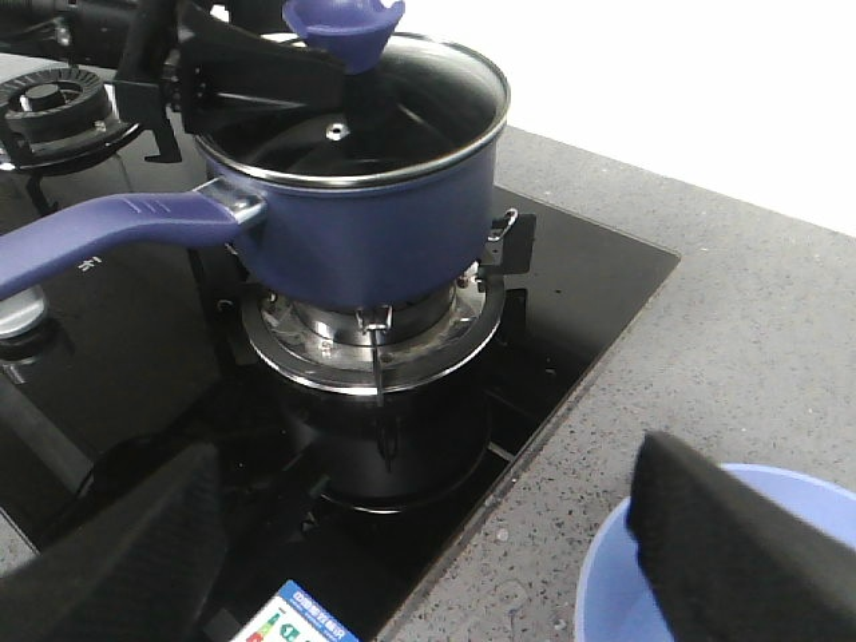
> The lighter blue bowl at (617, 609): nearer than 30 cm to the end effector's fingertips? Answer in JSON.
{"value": true}
